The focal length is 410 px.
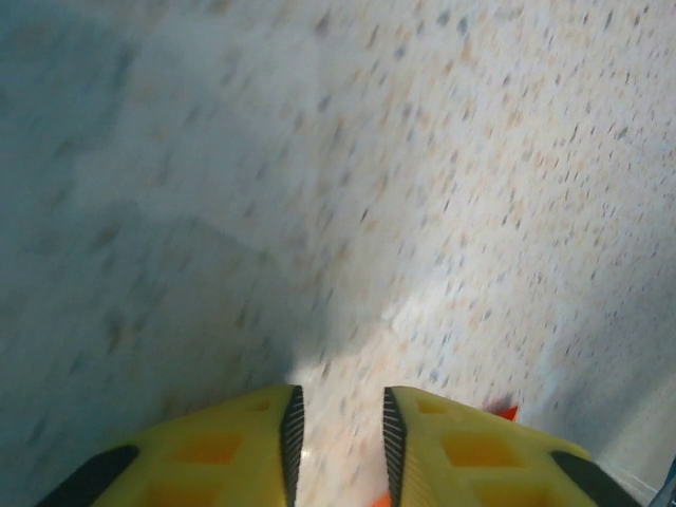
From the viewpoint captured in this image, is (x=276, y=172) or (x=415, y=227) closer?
(x=276, y=172)

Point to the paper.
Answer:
(508,412)

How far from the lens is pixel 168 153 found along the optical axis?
0.07m

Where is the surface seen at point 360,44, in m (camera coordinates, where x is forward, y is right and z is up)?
(0.079, 0.004, 0.040)

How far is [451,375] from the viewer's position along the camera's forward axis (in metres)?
0.13

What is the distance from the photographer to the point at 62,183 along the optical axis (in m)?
0.06

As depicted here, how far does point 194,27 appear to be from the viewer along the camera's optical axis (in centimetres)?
6.2

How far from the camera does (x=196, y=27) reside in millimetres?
62

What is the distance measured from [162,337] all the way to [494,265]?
0.10m

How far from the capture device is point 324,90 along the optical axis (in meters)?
0.08

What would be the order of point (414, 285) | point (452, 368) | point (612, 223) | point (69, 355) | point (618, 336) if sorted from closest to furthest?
point (69, 355) → point (414, 285) → point (452, 368) → point (612, 223) → point (618, 336)

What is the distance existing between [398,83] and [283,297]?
0.168 ft

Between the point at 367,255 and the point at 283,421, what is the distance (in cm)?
4.0

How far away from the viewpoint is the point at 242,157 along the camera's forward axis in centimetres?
7.2

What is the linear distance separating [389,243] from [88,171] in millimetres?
64

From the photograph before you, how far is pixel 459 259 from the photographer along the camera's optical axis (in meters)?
0.12

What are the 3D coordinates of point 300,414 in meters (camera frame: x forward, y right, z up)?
(0.097, -0.009, -0.038)

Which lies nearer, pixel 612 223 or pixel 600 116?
pixel 600 116
